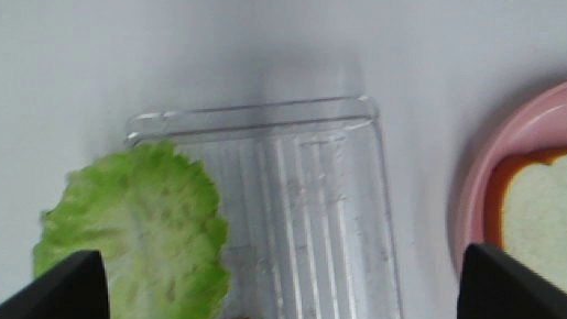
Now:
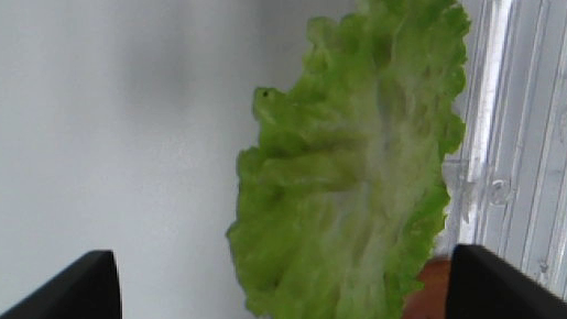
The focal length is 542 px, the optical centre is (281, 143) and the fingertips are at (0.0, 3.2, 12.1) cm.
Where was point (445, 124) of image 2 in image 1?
[202, 223]
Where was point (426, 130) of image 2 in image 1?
[178, 226]
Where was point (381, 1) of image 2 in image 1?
[116, 156]
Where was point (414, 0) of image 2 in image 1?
[139, 154]
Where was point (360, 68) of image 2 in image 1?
[111, 193]
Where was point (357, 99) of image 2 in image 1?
[112, 210]
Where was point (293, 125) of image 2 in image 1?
[67, 227]
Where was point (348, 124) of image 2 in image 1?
[108, 224]
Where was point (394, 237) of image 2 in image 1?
[169, 295]
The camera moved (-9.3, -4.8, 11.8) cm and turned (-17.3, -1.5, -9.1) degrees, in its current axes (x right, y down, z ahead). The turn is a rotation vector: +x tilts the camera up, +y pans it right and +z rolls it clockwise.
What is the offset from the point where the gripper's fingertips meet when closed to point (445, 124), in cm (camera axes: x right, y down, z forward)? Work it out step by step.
Match in image 1: (202, 223)
Lens distortion: small
Corrected for the turn = (202, 223) rotated by (17.3, 1.5, 9.1) degrees = (218, 46)
Parallax in x = 218 - 445 = -227 px
Pixels from centre = 218 - 281 = -63 px
Depth = (focal length × move right - pixels from centre × move ahead) / parallax = (542 × (-9.3) - (-63) × 11.8) / (-227) = (-5040.6 - (-743.4)) / (-227) = -4297.2 / (-227) = 18.9 cm
Right of the camera = (x - centre x) × depth / focal length = (445 - 281) × 18.9 / 542 = 5.7 cm
Down from the camera = (y - centre y) × depth / focal length = (124 - 143) × 18.9 / 542 = -0.7 cm
From the fingertips = (right, down, depth) - fingertips = (5.7, -0.7, 18.9) - (0.0, 3.2, 12.1) = (5.7, -3.9, 6.8) cm
Between the fingers? no
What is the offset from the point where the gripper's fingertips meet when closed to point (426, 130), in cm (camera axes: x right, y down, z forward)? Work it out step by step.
Match in image 1: (178, 226)
Lens distortion: small
Corrected for the turn = (178, 226) rotated by (17.3, 1.5, 9.1) degrees = (194, 45)
Parallax in x = 194 - 426 = -232 px
Pixels from centre = 194 - 281 = -87 px
Depth = (focal length × move right - pixels from centre × move ahead) / parallax = (542 × (-9.3) - (-87) × 11.8) / (-232) = (-5040.6 - (-1026.6)) / (-232) = -4014 / (-232) = 17.3 cm
Right of the camera = (x - centre x) × depth / focal length = (426 - 281) × 17.3 / 542 = 4.6 cm
Down from the camera = (y - centre y) × depth / focal length = (130 - 143) × 17.3 / 542 = -0.4 cm
From the fingertips = (right, down, depth) - fingertips = (4.6, -0.4, 17.3) - (0.0, 3.2, 12.1) = (4.6, -3.6, 5.2) cm
Between the fingers? no
